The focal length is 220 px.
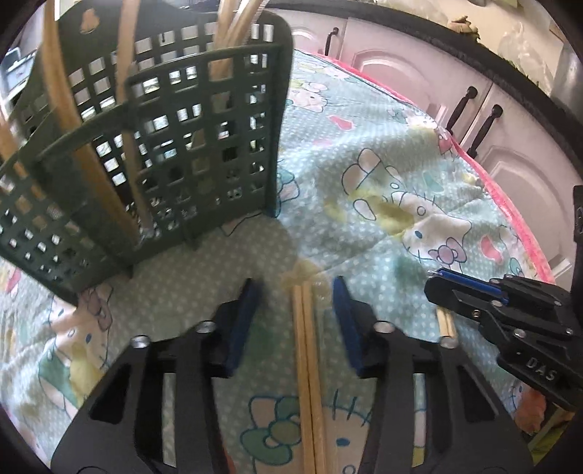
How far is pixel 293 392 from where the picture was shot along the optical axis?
93 millimetres

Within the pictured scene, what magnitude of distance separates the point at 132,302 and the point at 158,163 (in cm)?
8.6

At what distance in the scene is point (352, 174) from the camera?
0.174 m

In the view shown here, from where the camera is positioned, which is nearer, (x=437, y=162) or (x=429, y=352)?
(x=429, y=352)

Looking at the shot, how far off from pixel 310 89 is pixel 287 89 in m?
0.244

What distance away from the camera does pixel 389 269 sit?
135mm

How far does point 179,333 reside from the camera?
0.102 metres

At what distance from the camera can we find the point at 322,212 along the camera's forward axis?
15.5 cm

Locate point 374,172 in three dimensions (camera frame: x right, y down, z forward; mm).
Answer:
(72, -52, 180)

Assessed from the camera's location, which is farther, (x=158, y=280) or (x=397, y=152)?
(x=397, y=152)

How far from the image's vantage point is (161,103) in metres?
0.060

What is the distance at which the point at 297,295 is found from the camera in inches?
4.71

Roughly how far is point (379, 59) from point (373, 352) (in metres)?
0.561

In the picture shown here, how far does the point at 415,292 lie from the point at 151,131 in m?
0.166

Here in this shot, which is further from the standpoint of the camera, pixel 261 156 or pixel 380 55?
pixel 380 55

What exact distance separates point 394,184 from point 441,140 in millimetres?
146

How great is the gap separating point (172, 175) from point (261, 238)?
67 mm

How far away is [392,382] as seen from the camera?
0.166ft

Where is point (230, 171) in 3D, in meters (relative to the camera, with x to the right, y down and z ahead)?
(-0.032, -0.032, 0.112)

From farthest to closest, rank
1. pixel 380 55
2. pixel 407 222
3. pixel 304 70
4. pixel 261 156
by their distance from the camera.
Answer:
pixel 380 55 → pixel 304 70 → pixel 407 222 → pixel 261 156

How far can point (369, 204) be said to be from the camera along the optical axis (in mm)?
163

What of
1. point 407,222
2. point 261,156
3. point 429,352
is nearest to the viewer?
point 429,352

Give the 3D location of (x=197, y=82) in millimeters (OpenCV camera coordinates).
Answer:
(-34, -54, 63)
